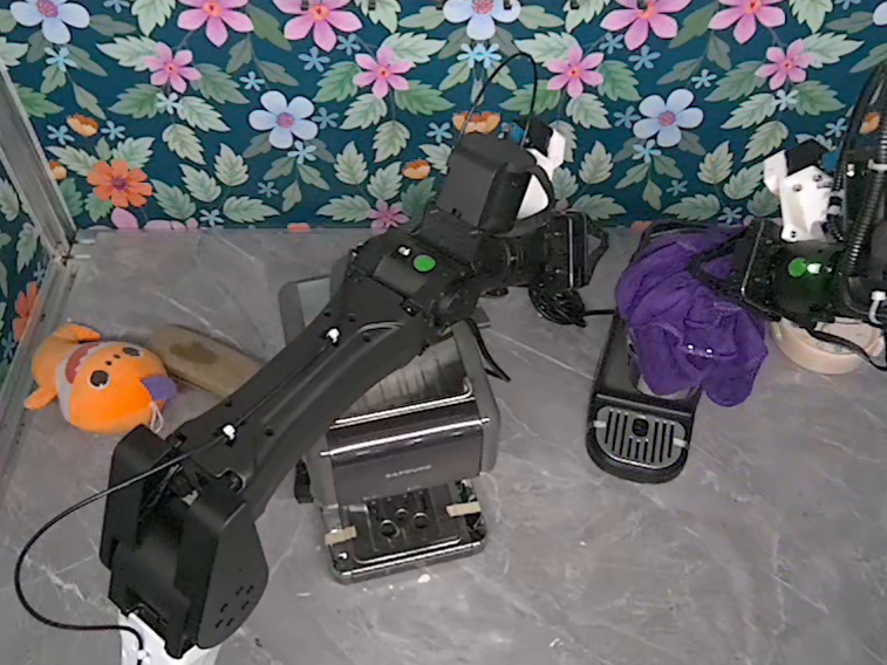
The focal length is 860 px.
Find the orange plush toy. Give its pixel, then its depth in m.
(111, 386), 0.956 m
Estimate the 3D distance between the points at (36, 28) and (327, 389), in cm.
71.7
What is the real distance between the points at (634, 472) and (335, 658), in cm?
38.6
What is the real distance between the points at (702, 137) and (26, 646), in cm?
99.8
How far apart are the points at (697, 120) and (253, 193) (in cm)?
61.0
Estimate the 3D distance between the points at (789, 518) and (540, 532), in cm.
27.7
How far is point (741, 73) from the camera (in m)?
1.066
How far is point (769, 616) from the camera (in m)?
0.885
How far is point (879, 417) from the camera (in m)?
1.042
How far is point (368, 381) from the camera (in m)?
0.583
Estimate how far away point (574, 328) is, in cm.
111.1
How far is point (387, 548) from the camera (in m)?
0.891
